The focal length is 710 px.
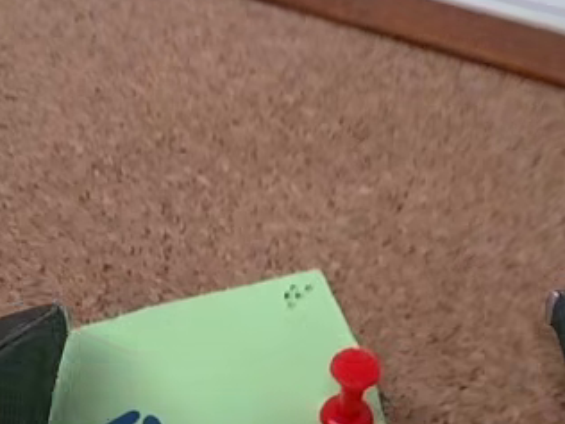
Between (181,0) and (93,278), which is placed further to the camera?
(181,0)

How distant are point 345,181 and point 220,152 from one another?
26 millimetres

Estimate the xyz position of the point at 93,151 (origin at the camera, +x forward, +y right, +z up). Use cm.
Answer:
(14.2, -3.8, 1.2)

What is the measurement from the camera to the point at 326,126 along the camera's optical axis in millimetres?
149

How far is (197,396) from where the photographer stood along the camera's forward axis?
107 millimetres

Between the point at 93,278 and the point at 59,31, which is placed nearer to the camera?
the point at 93,278

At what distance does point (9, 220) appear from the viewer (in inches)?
5.10

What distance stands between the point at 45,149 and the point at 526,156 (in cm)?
9.7

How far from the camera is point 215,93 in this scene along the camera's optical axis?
15.5 centimetres

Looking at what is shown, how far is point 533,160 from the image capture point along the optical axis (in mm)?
144

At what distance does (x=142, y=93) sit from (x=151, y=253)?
0.147ft

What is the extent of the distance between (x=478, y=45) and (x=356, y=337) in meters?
0.084

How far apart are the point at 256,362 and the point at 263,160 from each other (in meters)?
0.046

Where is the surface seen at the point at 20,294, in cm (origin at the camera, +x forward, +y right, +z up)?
(11.9, -4.5, -1.4)

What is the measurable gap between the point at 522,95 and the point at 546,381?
7.0 centimetres

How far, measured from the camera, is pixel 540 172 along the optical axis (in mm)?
141

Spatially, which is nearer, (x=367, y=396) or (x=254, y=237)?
(x=367, y=396)

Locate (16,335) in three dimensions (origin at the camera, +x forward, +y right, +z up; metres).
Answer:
(0.081, -0.031, -0.015)

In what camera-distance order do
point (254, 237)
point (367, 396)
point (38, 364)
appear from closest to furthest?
point (38, 364) → point (367, 396) → point (254, 237)

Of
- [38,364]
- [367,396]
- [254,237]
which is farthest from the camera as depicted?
[254,237]

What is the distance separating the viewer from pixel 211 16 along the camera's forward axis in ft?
0.573

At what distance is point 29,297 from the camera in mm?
118

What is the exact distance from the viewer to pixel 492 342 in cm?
11.5
